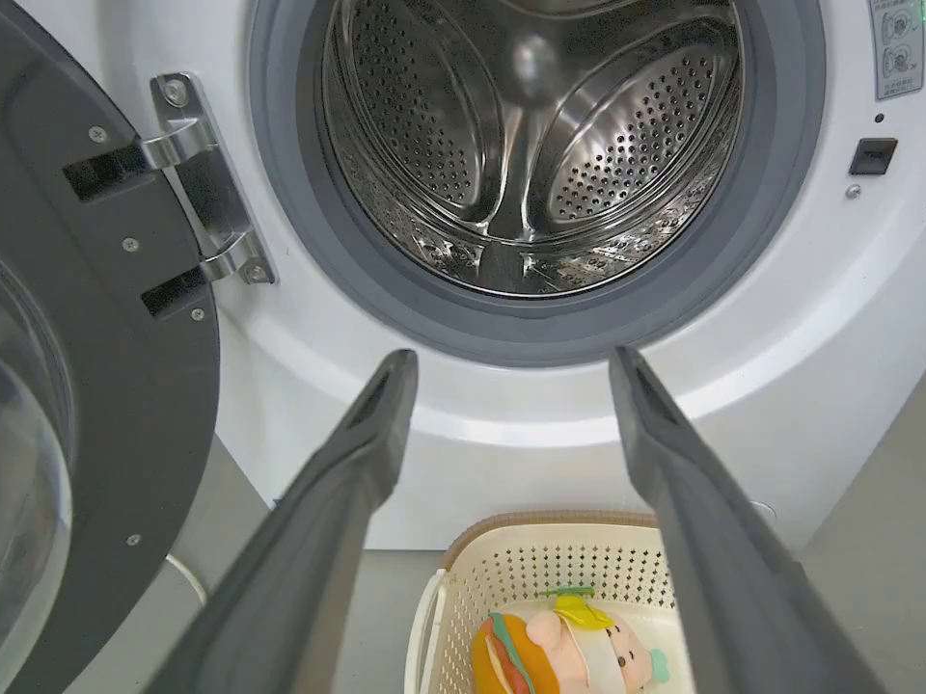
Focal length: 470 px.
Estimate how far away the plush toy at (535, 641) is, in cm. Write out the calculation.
Physical size ≈ 16.1 cm
Edge pixels: (475, 641), (640, 641)
Apparent size = 640 - 475 = 165 px
Depth = focal length × physical size / apparent size = 470 × 16.1 / 165 = 45.9 cm
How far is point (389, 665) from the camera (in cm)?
50.0
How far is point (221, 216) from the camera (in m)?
0.32
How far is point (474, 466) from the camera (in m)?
0.45
